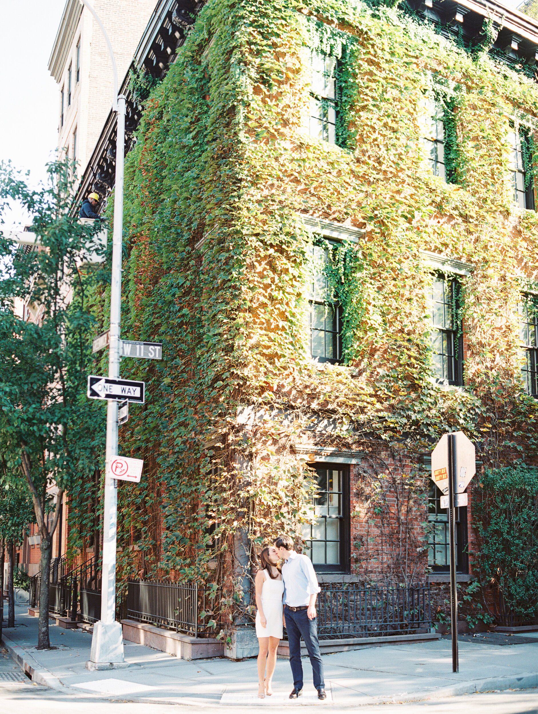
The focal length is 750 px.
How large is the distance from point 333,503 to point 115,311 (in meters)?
5.18

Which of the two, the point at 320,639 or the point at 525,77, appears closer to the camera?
the point at 320,639

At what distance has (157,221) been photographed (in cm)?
1616

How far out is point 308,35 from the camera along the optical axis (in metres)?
14.8

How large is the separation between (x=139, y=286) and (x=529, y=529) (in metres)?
9.76

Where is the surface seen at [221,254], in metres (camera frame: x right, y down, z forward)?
(-0.83, -1.81, 13.23)

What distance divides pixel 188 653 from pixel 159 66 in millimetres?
13134

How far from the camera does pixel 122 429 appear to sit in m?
16.8

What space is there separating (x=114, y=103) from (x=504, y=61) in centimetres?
946

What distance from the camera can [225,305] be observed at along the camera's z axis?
42.5ft

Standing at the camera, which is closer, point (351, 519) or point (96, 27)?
point (351, 519)

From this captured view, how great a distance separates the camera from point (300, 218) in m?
13.7

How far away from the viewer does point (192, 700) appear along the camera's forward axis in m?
8.79

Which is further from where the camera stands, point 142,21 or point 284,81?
point 142,21

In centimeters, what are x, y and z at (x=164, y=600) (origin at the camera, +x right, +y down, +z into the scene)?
(-185, 432, 1338)

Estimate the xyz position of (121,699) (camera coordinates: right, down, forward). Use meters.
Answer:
(-1.76, 4.10, 9.03)

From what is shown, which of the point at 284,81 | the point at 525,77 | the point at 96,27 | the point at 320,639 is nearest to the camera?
the point at 320,639

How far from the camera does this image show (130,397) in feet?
38.4

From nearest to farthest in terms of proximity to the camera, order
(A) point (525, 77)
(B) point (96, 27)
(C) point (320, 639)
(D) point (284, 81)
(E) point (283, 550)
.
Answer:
(E) point (283, 550), (C) point (320, 639), (D) point (284, 81), (A) point (525, 77), (B) point (96, 27)

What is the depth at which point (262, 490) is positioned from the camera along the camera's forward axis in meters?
12.2

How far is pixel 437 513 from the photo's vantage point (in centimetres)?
1484

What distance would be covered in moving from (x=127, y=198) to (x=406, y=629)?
38.6 ft

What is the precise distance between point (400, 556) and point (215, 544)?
3.52 meters
